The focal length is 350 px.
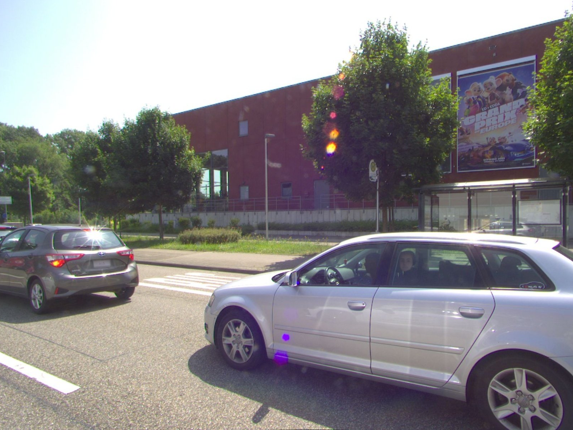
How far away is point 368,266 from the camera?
133 inches

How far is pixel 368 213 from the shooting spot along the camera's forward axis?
2447cm

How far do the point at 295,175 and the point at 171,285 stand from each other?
21.9 meters

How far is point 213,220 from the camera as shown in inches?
1162

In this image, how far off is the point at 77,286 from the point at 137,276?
1.05 m

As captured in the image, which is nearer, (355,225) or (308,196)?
(355,225)

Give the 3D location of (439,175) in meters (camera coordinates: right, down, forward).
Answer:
(5.58, -1.41, 12.56)

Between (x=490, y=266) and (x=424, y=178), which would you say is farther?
(x=424, y=178)

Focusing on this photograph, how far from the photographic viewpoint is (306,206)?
1160 inches

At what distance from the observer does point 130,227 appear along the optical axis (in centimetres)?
3649

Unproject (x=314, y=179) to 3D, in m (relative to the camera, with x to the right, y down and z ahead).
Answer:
(2.36, -2.80, 28.89)

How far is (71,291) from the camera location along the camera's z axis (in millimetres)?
6230

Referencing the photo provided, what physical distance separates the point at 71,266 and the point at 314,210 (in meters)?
21.5

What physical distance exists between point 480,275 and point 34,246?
8279 mm

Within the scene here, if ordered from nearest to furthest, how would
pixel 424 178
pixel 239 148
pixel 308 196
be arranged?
pixel 424 178 < pixel 308 196 < pixel 239 148

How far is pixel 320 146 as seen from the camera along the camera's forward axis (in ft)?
43.7

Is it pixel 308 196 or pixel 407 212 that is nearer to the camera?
pixel 407 212

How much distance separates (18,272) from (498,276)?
24.7ft

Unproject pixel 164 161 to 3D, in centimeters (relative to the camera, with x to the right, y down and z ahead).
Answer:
(-730, -311, 2171)

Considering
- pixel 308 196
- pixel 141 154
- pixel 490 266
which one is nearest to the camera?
pixel 490 266

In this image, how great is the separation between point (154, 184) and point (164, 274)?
11491 mm

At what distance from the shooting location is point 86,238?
757cm

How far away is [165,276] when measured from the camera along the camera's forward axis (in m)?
10.5
